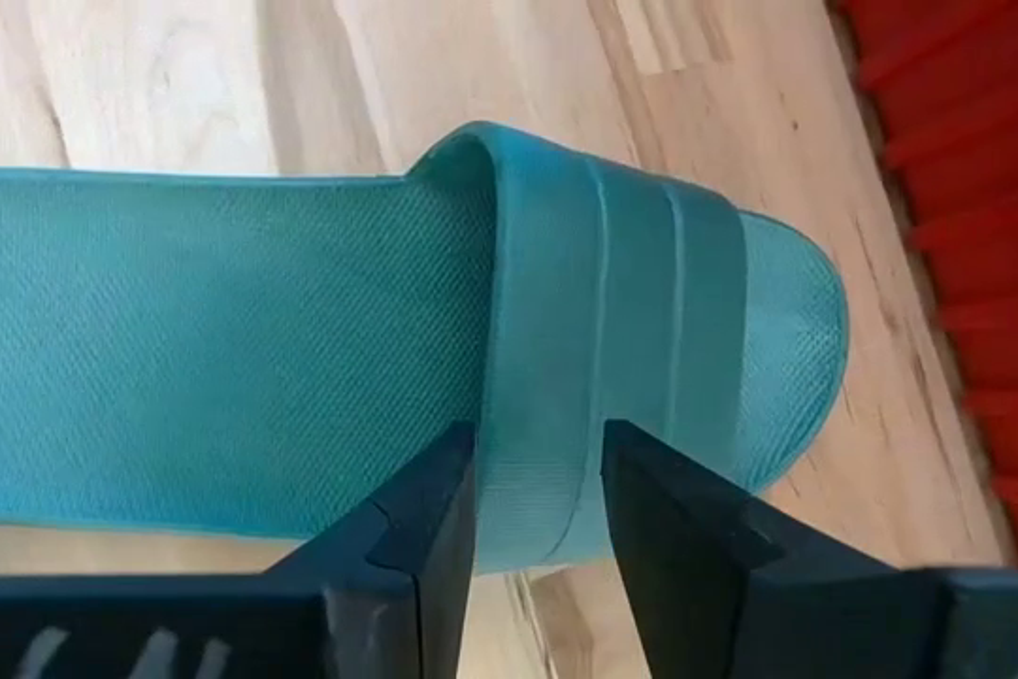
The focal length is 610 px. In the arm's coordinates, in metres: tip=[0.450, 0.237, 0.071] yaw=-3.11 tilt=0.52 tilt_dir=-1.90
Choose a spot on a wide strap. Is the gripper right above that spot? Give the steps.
Wide strap: at (602, 357)
Going straight down, the gripper lands at: (533, 443)
Gap right in the image: about 0.016 m
Gap up in the image: about 0.018 m
Image right, in the arm's axes = (cos(yaw), sin(yaw)) = (cos(-3.11), sin(-3.11)) = (-1.000, -0.032)
Image up, in the arm's axes = (-sin(yaw), cos(yaw)) = (0.032, -1.000)
Move = gap right * image right + gap up * image up = 0.016 * (-1.000, -0.032) + 0.018 * (0.032, -1.000) = (-0.015, -0.019) m
Goal = tip + move = (0.450, 0.237) + (-0.015, -0.019) = (0.435, 0.218) m
Distance to move = sqrt((-0.015)^2 + (-0.019)^2) = 0.024 m
Lined up (within 0.02 m)? 0.024 >= 0.02, so no
